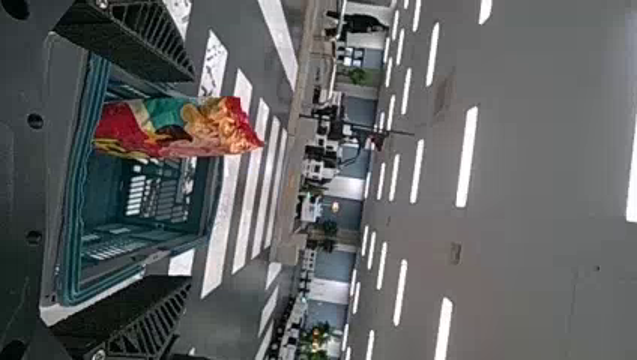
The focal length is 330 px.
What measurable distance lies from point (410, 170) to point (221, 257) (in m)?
4.875

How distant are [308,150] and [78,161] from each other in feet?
30.380

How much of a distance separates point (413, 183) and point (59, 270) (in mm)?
6709

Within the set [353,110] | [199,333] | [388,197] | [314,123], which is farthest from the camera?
[353,110]

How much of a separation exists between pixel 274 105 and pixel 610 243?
4192 mm

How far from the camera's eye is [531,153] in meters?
2.751

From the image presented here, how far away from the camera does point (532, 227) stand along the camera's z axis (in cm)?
258.4

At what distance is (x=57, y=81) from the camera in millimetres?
235

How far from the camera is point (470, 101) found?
431.2cm

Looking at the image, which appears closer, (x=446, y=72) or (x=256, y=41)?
(x=256, y=41)

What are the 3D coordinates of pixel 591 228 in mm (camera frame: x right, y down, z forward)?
(1687, 312, 1998)

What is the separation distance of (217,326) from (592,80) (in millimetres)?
4110

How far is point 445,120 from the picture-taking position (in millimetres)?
5247

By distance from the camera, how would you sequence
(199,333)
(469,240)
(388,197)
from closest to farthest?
1. (199,333)
2. (469,240)
3. (388,197)

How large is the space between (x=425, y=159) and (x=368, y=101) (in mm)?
10186

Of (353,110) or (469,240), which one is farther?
(353,110)

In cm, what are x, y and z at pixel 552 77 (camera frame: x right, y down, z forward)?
(189.2, -82.4, 261.6)

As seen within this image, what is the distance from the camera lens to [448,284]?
13.519 ft

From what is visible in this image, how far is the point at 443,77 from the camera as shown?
5.749 metres

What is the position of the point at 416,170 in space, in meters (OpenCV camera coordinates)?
(1.982, -0.167, 6.581)

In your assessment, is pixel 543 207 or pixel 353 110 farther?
pixel 353 110

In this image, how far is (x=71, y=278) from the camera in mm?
238

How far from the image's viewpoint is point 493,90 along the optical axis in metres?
3.678
